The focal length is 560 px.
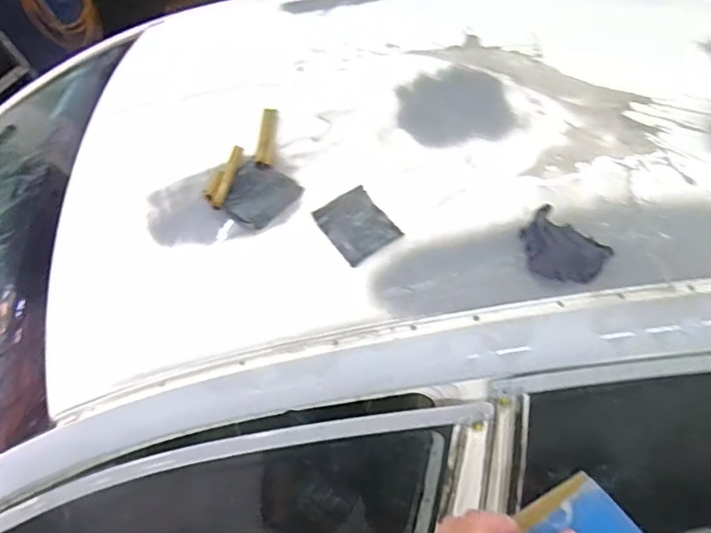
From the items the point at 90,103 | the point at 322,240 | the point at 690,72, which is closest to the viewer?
the point at 322,240

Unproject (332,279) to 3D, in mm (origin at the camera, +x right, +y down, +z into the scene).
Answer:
(-32, 19, 769)

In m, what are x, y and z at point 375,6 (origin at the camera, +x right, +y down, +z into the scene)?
(0.043, -0.540, 1.155)

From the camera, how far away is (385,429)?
2.330 feet

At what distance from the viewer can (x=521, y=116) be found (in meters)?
0.902

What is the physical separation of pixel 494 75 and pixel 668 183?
1.104 ft

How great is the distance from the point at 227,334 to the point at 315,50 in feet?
1.977

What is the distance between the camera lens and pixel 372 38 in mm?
1082

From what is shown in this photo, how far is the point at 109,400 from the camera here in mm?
748

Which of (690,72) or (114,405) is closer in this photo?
(114,405)

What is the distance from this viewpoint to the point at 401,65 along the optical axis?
3.290ft

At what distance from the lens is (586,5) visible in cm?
110.7

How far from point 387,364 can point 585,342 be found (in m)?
0.254

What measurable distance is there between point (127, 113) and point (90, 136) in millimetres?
87

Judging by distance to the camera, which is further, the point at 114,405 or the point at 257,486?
the point at 257,486

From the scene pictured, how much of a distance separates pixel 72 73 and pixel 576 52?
1.133 meters

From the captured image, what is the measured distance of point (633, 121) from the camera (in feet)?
2.902

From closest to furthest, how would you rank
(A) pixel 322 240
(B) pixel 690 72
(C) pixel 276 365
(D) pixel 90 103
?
(C) pixel 276 365 < (A) pixel 322 240 < (B) pixel 690 72 < (D) pixel 90 103

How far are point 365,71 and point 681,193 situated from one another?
0.555 meters

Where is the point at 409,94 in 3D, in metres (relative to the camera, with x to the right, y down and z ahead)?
(0.092, -0.298, 0.960)

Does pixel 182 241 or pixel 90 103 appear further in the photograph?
pixel 90 103

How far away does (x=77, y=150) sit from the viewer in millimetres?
1073

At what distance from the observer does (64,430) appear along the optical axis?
739mm
